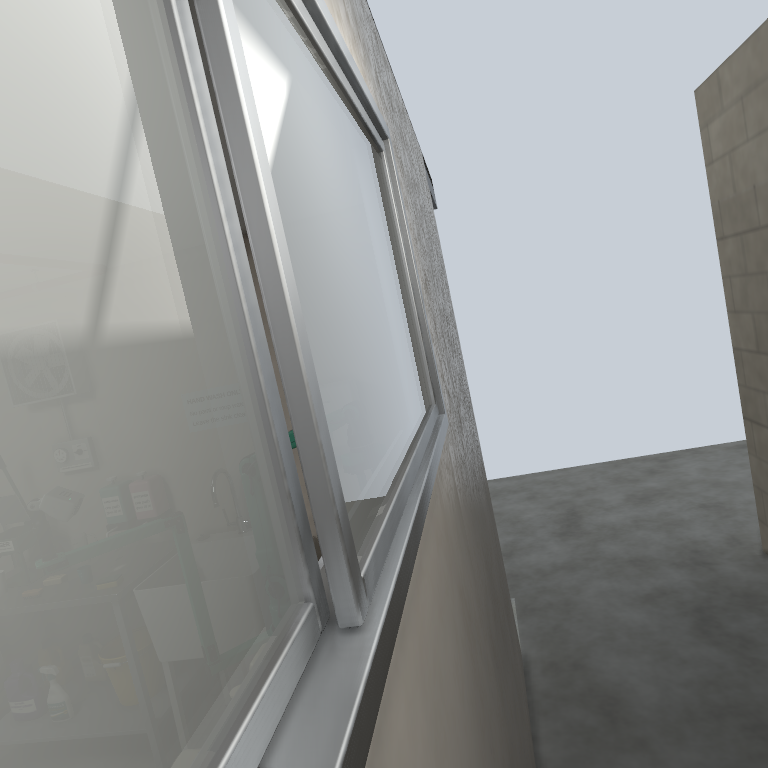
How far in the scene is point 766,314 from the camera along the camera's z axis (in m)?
2.745

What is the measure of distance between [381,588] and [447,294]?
2039 millimetres

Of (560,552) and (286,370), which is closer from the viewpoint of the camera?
(286,370)

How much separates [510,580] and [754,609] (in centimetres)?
130.2

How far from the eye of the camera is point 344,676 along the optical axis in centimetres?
33.8

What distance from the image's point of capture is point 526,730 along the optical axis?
2005 mm

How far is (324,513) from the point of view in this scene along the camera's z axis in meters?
0.379

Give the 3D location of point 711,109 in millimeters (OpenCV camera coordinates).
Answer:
(1657, -1389, 2899)

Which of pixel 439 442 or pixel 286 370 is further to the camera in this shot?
pixel 439 442

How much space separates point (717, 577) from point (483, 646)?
2670 mm

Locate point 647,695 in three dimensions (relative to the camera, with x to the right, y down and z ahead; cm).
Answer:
(109.7, 129.7, 238.6)

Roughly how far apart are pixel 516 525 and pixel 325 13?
424.9 centimetres

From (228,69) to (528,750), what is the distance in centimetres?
216.9

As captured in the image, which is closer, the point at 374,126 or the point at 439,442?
the point at 439,442

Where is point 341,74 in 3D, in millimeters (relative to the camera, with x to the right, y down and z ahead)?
(-55, -402, 745)

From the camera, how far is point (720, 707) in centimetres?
224.1

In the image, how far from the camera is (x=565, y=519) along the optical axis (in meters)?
4.370

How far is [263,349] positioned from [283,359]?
20mm

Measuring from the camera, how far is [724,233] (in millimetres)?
3022

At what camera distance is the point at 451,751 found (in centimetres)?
59.5

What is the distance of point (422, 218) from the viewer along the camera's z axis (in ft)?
5.737

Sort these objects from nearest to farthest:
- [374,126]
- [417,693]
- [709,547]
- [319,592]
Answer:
[319,592] → [417,693] → [374,126] → [709,547]

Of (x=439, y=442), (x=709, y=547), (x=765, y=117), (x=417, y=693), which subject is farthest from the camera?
(x=709, y=547)
